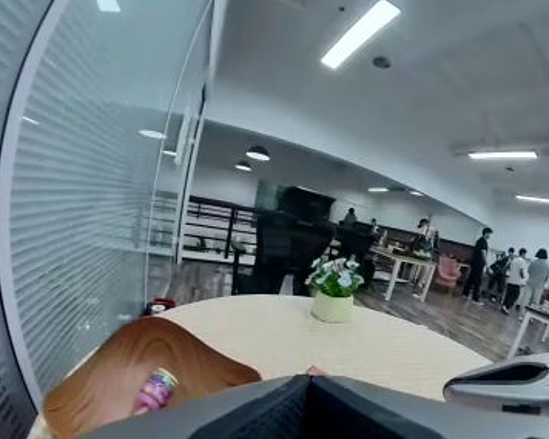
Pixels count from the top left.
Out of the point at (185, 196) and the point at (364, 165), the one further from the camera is the point at (364, 165).
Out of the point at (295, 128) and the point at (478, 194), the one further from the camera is the point at (478, 194).
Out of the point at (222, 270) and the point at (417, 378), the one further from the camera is the point at (222, 270).
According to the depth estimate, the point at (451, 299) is 3.59 m from the camera.
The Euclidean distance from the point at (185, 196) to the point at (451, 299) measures 4.96 m.
